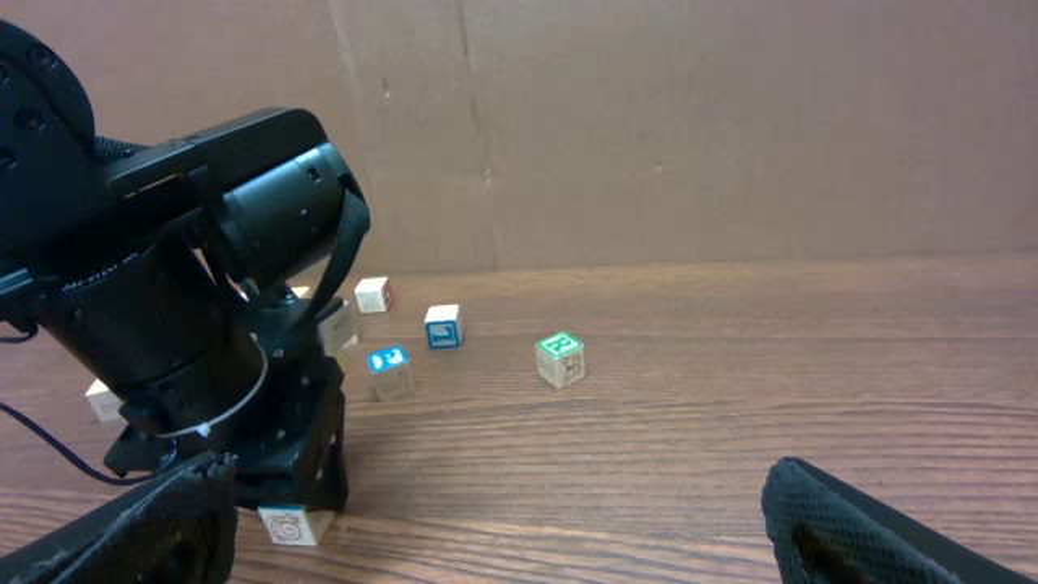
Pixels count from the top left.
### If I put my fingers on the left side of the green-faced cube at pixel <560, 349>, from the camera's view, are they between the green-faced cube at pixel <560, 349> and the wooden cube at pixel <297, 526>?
Yes

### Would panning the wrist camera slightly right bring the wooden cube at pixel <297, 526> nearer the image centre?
No

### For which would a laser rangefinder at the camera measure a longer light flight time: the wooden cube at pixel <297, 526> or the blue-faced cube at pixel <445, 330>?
The blue-faced cube

